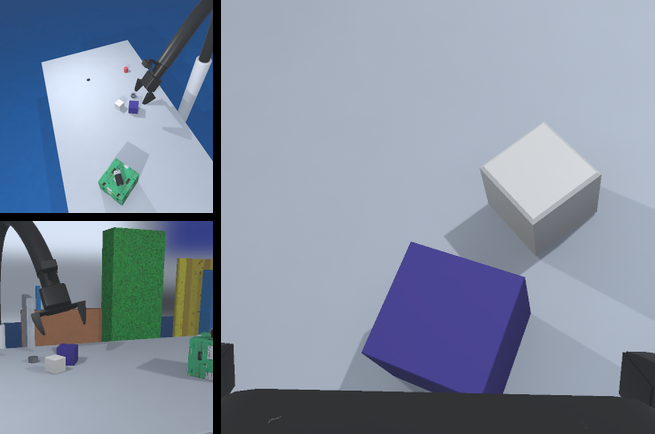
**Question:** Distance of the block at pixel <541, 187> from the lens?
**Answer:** 232 mm or so.

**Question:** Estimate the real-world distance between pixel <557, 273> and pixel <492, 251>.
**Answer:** Looks like 32 mm.

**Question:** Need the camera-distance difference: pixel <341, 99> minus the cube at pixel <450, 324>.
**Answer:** Around 121 mm deeper.

